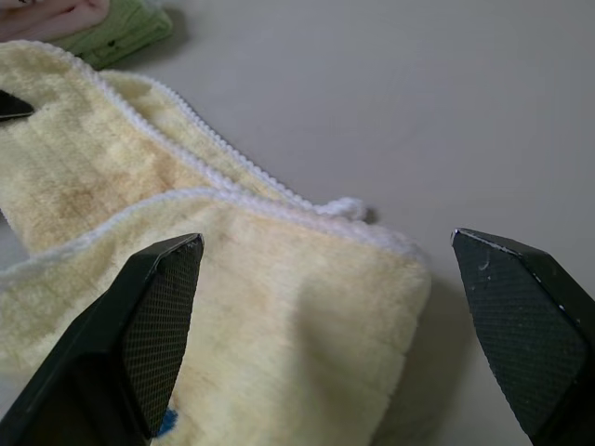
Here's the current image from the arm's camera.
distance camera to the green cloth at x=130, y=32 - 31.6 cm
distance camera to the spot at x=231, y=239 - 16.4 cm
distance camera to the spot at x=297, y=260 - 14.6 cm
